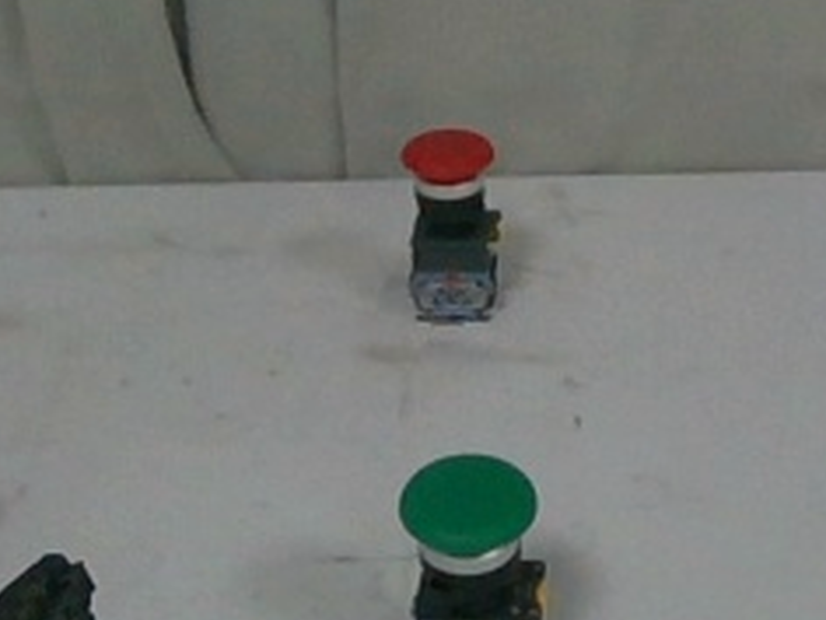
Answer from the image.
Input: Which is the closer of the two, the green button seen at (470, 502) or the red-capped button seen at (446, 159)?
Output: The green button, I think.
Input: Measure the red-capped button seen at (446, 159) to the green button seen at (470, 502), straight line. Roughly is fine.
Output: Close to 8 inches.
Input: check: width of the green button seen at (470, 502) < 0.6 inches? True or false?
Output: false
